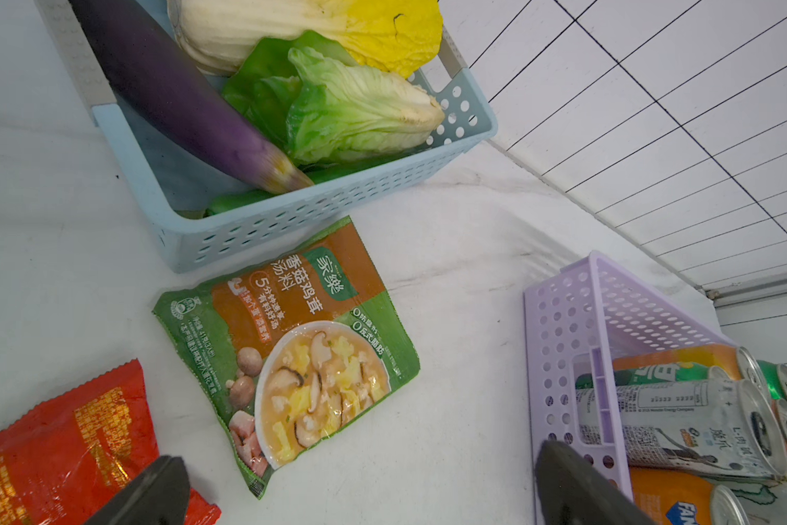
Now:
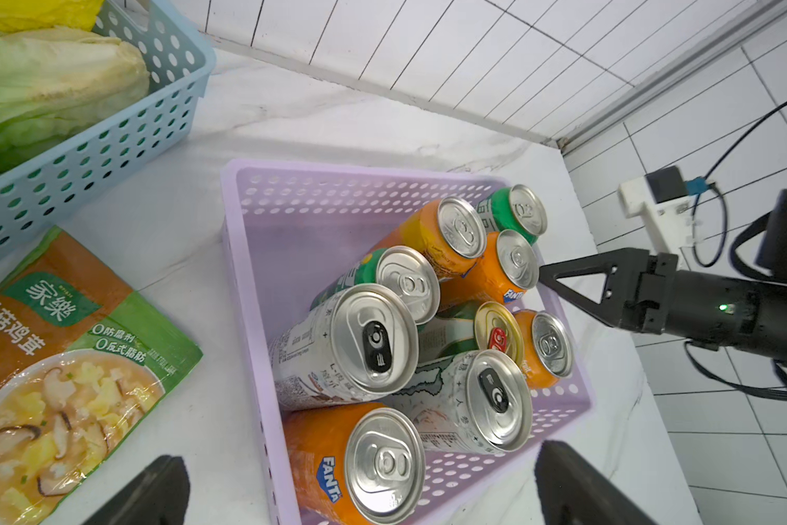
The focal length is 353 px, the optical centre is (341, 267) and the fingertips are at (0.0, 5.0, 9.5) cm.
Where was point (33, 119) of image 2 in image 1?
[378, 133]
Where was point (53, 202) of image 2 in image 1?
[356, 197]
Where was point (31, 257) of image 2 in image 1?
[322, 233]
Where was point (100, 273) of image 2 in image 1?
[365, 266]
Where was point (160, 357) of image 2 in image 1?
[391, 357]
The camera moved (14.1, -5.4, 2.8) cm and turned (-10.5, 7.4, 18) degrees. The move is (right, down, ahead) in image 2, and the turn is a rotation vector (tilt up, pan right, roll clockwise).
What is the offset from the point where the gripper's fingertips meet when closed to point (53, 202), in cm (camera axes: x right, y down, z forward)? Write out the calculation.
Same point in image 1: (356, 197)
Lens distortion: small
Corrected for the turn = (356, 197) rotated by (10.5, -7.4, -18) degrees = (276, 133)
Disparity in x = 276 − 53 = 223 px
Pixels from centre = 276 − 341 = -65 px
Depth = (focal length × move right − pixels from centre × move ahead) / disparity = (353 × 14.1 − (-65) × 2.8) / 223 = (4977.3 − (-182)) / 223 = 5159.3 / 223 = 23.1 cm
Right of the camera ≈ -19.1 cm
Down from the camera ≈ -4.0 cm
Offset = (right, down, depth) − fingertips = (-19.1, -4.0, 23.1) − (0.0, 5.0, 9.5) = (-19.1, -9.0, 13.6) cm
Would closing now pinch that exact spot? no
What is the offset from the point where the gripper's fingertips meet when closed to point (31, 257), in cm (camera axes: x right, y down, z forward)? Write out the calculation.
Same point in image 1: (322, 233)
Lens distortion: small
Corrected for the turn = (322, 233) rotated by (10.5, -7.4, -18) degrees = (254, 181)
Disparity in x = 254 − 31 = 223 px
Pixels from centre = 254 − 341 = -87 px
Depth = (focal length × move right − pixels from centre × move ahead) / disparity = (353 × 14.1 − (-87) × 2.8) / 223 = (4977.3 − (-243.6)) / 223 = 5220.9 / 223 = 23.4 cm
Right of the camera ≈ -20.8 cm
Down from the camera ≈ -0.7 cm
Offset = (right, down, depth) − fingertips = (-20.8, -0.7, 23.4) − (0.0, 5.0, 9.5) = (-20.8, -5.7, 13.9) cm
Would closing now pinch that exact spot? no
